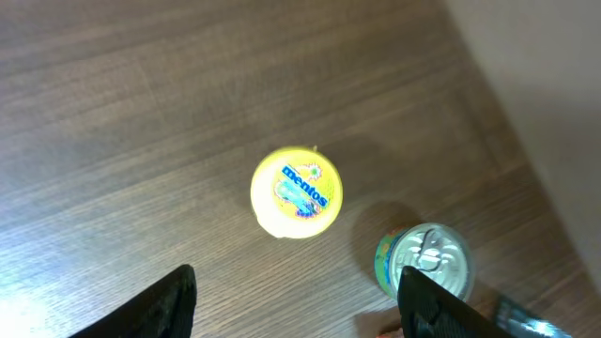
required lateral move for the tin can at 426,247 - right
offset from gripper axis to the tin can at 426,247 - 4 inches right, 4 inches down
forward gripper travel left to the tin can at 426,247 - 5 inches
